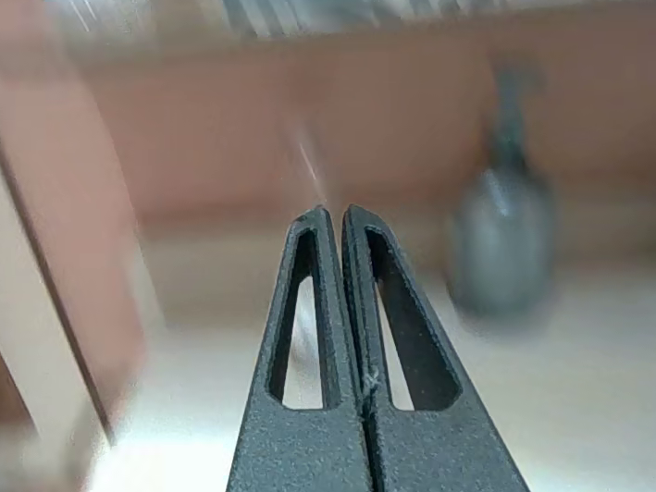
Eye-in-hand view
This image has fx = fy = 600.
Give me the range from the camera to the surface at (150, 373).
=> Seen from the camera, the surface at (150, 373) lies at a depth of 55.1 cm.
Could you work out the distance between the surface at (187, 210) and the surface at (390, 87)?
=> The Euclidean distance from the surface at (187, 210) to the surface at (390, 87) measures 20.9 cm.
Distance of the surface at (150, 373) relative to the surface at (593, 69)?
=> Between the surface at (593, 69) and the surface at (150, 373), the distance is 46.2 cm.
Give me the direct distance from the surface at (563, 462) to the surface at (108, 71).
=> distance from the surface at (563, 462) to the surface at (108, 71) is roughly 48.1 cm
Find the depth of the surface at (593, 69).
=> The camera is separated from the surface at (593, 69) by 48.6 cm.
